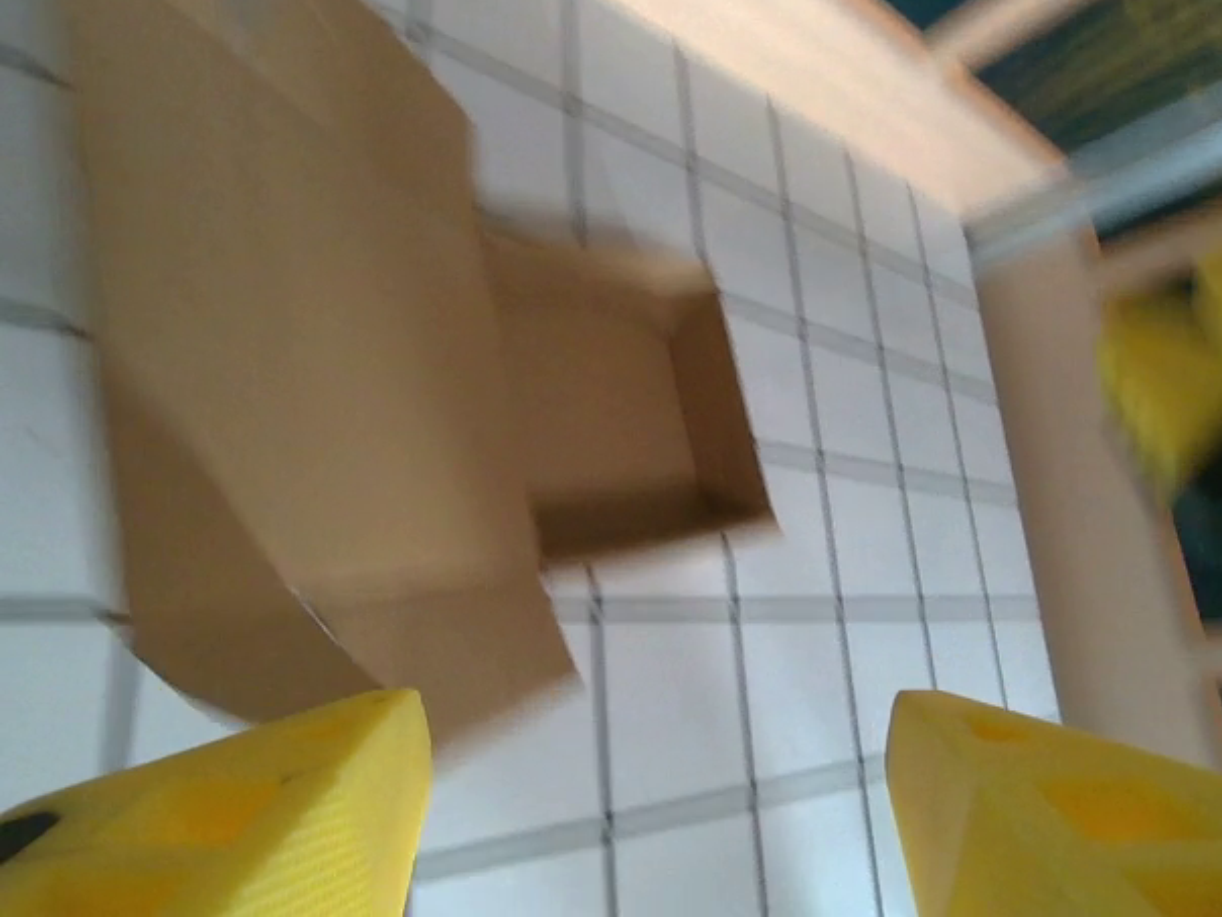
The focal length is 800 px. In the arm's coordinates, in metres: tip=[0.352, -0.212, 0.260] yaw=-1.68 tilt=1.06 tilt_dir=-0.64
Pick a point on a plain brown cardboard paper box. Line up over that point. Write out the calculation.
Plain brown cardboard paper box: pixel (316, 440)
Spot straight below the gripper: (153, 743)
Gap right in the image: about -0.003 m
Gap up in the image: about 0.073 m
Image right, in the arm's axes = (cos(yaw), sin(yaw)) = (cos(-1.68), sin(-1.68)) = (-0.109, -0.994)
Image up, in the arm's axes = (-sin(yaw), cos(yaw)) = (0.994, -0.109)
Move = gap right * image right + gap up * image up = -0.003 * (-0.109, -0.994) + 0.073 * (0.994, -0.109) = (0.073, -0.005) m
New position = tip + move = (0.352, -0.212) + (0.073, -0.005) = (0.425, -0.217) m
Length of the move = sqrt(0.073^2 + (-0.005)^2) = 0.073 m
Lined up to begin with (within 0.02 m)? 0.073 >= 0.02, so no
